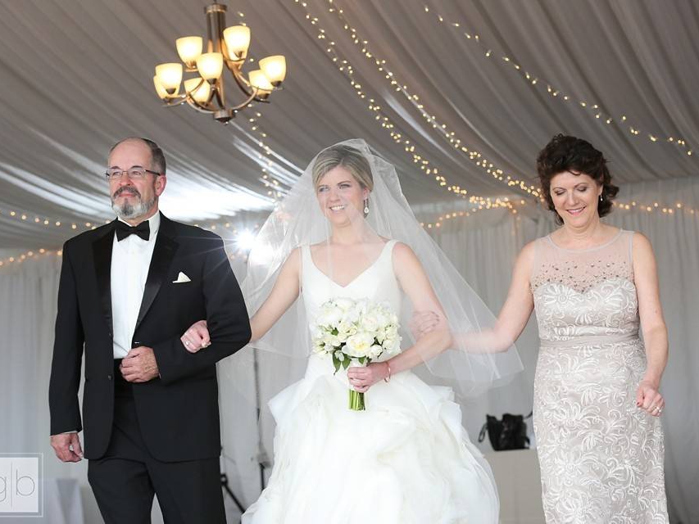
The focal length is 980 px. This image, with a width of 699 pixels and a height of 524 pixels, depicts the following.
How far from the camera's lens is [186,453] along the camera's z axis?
3.31 m

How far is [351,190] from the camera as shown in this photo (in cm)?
381

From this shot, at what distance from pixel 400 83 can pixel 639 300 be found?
11.1 ft

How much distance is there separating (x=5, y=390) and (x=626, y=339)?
33.5ft

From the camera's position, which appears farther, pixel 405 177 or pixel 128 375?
pixel 405 177

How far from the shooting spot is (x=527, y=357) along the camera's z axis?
34.1 feet

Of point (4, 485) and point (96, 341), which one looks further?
point (4, 485)

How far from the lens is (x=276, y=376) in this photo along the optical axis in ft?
13.3

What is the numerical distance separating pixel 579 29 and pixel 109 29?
2820 mm

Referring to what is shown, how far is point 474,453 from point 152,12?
3563 mm

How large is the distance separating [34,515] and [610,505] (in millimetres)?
3954

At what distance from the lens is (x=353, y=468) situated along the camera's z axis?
3.39 metres

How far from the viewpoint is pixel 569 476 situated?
3.73 metres

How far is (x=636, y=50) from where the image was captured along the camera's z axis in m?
5.94

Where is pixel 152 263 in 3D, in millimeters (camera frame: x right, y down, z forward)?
(-678, 4, 3407)

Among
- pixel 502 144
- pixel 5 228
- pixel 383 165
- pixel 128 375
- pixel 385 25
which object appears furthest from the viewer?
pixel 5 228

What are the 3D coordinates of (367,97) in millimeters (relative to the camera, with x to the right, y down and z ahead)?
(129, -1182, 7046)

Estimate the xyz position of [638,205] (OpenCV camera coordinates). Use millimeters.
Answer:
(2849, -561, 9655)

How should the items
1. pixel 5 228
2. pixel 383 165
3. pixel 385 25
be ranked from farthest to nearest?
1. pixel 5 228
2. pixel 385 25
3. pixel 383 165

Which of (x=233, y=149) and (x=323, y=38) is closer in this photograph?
(x=323, y=38)

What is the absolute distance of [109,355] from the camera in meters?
3.31

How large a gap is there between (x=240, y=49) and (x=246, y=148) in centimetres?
274

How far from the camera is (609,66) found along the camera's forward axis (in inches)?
248
